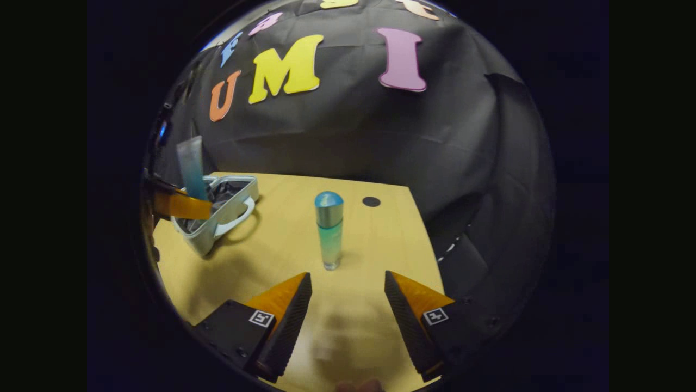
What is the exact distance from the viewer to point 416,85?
0.430 meters

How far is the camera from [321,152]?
65.9cm

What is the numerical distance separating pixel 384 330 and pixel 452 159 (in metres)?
0.689

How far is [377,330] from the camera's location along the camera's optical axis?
201 mm

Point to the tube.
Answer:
(191, 167)

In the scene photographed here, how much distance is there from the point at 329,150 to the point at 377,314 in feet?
2.044

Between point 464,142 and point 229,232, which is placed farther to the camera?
point 464,142

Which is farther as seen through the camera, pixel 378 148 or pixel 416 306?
pixel 378 148

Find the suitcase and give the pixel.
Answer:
(220, 209)

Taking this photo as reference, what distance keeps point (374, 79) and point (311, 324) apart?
0.762m

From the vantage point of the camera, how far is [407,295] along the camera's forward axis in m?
0.102

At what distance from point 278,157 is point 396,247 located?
619mm

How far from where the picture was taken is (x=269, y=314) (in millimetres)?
72

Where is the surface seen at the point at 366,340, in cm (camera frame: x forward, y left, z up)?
(18.7, -3.1, -20.3)

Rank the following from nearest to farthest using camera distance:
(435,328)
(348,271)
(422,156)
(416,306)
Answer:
1. (435,328)
2. (416,306)
3. (348,271)
4. (422,156)

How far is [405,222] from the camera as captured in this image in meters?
0.442

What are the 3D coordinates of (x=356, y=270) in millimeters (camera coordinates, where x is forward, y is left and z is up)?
(310, -23, -119)

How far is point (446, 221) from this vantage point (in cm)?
77.4

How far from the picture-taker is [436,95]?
0.451 meters
